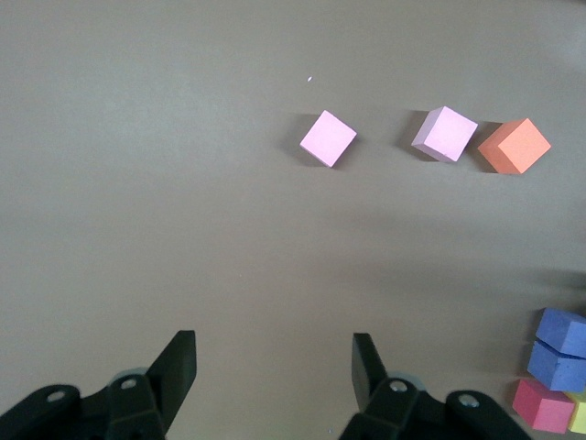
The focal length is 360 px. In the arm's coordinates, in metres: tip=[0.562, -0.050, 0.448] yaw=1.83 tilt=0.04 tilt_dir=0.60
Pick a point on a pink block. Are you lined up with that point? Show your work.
Pink block: pixel (328, 137)
Going straight down, the gripper lands at: (286, 226)
Offset right in the image: about 0.068 m
Offset up in the image: about 0.141 m
Image right, in the arm's axes = (cos(yaw), sin(yaw)) = (cos(1.83), sin(1.83)) = (-0.256, 0.967)
Image up, in the arm's axes = (-sin(yaw), cos(yaw)) = (-0.967, -0.256)
Move = offset right * image right + offset up * image up = 0.068 * (-0.256, 0.967) + 0.141 * (-0.967, -0.256) = (-0.154, 0.030) m
Goal = tip + move = (0.562, -0.050) + (-0.154, 0.030) = (0.408, -0.020) m
Distance to move = sqrt((-0.154)^2 + 0.030^2) = 0.157 m
Lined up (within 0.02 m)? 0.157 >= 0.02, so no
